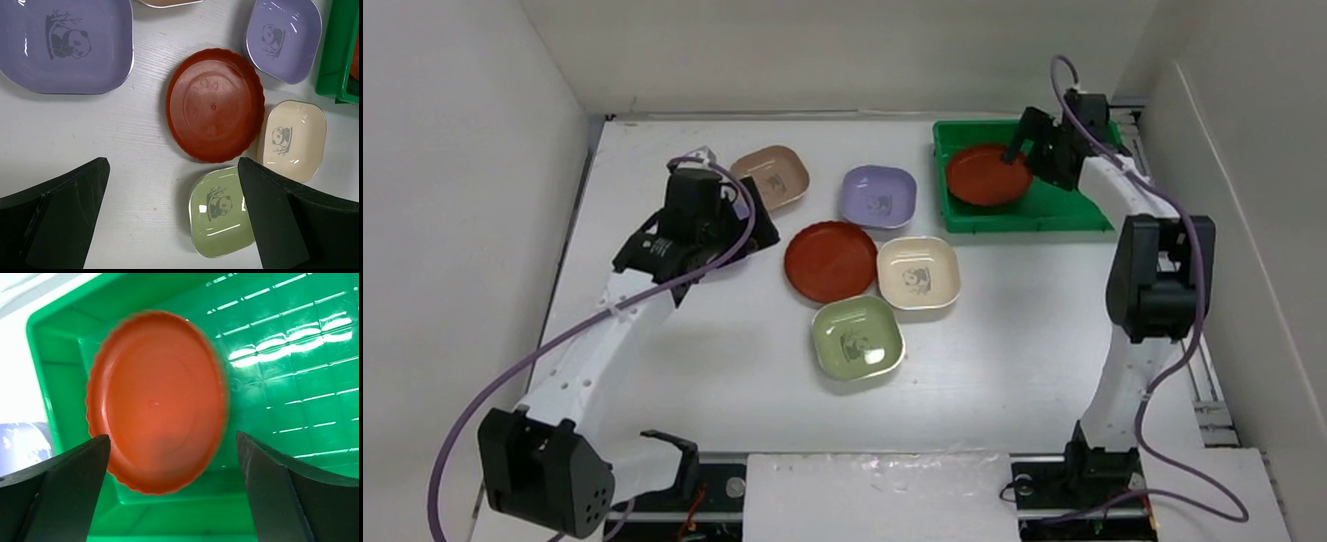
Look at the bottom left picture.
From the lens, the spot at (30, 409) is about 13in away.
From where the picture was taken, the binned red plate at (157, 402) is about 9in away.
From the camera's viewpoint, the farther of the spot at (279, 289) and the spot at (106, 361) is the spot at (106, 361).
